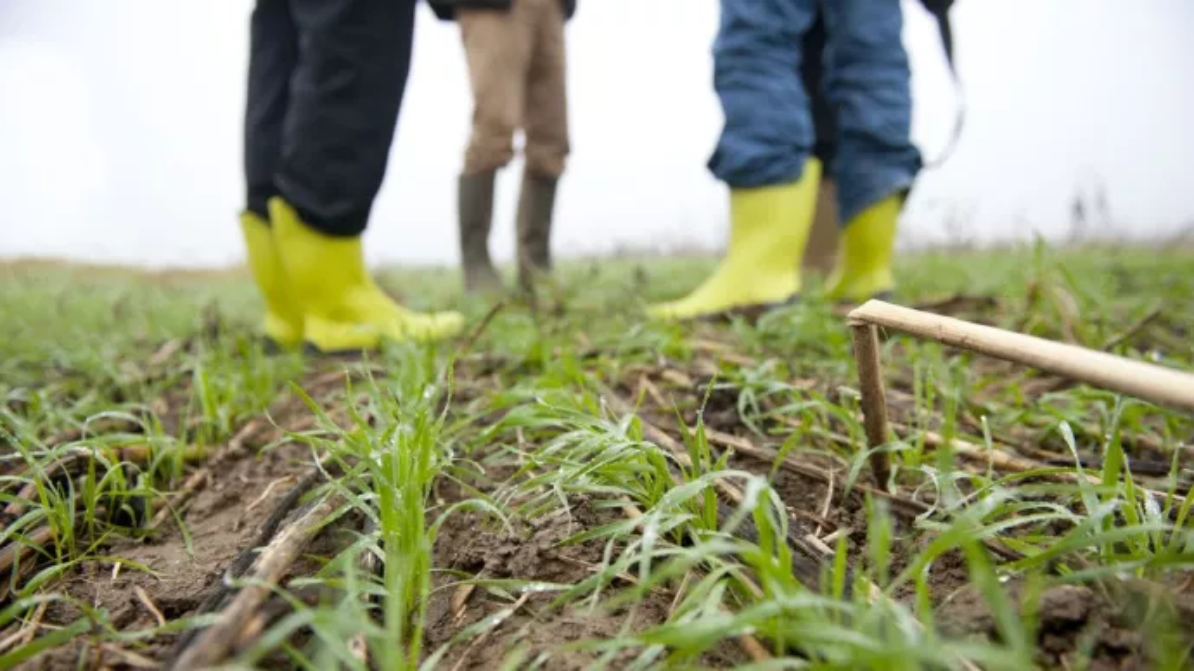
- range the brown rubber boot located at <476, 232> to point <885, 97>: 1.20 metres.
- farther one between point <475, 236> and the pair of yellow rubber boots located at <784, 251>: Point <475, 236>.
- range offset the brown rubber boot located at <476, 232> behind the yellow rubber boot located at <345, 291>: 0.86 metres.
